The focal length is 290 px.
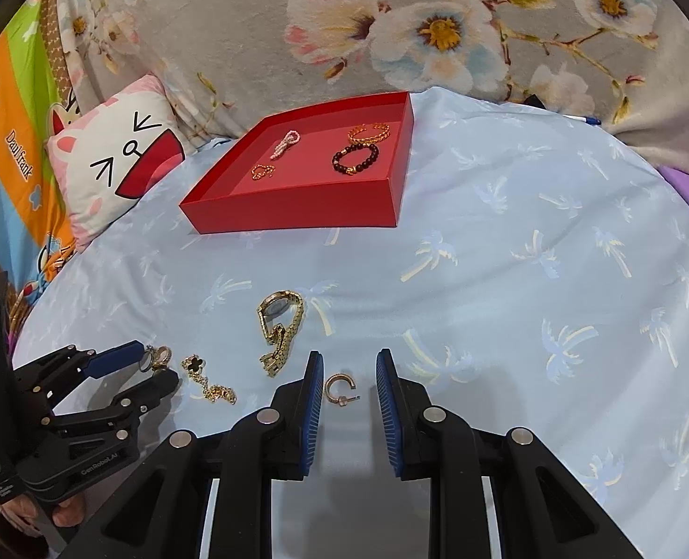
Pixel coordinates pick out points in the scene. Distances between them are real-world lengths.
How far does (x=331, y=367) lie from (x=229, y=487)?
0.389ft

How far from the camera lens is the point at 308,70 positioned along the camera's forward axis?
17.02 inches

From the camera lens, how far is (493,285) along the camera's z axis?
0.179 metres

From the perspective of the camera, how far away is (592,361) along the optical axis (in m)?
0.122

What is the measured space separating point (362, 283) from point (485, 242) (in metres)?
0.103

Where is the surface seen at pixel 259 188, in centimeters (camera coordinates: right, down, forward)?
(-11.1, -11.9, 35.4)

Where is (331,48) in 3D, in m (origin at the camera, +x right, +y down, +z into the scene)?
(-0.024, -0.400, 0.383)

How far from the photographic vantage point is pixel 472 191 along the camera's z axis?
9.99 inches

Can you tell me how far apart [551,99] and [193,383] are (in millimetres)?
608

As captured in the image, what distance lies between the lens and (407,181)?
0.947 feet

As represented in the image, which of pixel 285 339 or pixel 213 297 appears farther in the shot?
pixel 213 297

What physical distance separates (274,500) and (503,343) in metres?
0.156

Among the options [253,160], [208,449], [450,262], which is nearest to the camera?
[208,449]

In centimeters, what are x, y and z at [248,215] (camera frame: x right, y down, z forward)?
(-9.6, -6.5, 27.5)

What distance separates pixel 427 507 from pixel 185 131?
0.853m

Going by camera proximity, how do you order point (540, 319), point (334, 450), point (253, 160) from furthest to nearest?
point (253, 160) → point (540, 319) → point (334, 450)

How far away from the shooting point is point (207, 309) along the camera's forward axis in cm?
22.7

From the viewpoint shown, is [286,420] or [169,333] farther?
[169,333]

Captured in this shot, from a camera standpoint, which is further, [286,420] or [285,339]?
[285,339]

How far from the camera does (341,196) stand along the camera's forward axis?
23.0 cm

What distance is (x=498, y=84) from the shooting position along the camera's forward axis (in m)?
0.353

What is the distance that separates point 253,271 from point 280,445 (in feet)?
0.639

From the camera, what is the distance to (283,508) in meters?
0.111
